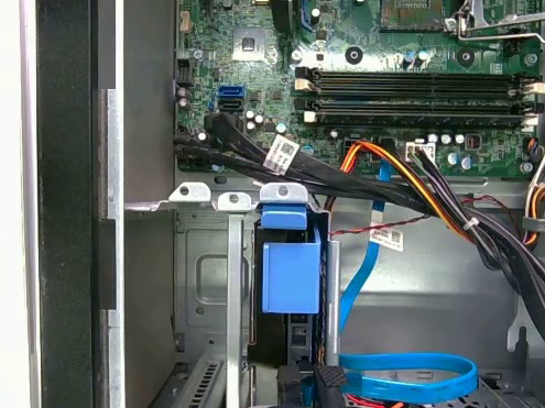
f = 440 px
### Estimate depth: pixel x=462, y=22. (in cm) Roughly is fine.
about 29 cm

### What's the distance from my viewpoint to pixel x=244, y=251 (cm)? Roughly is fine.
about 17 cm

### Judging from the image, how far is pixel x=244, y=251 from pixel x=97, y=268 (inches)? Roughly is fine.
about 2 in

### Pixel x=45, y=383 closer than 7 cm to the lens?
no

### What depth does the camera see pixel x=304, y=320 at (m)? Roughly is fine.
about 0.17 m

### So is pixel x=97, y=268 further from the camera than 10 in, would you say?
no

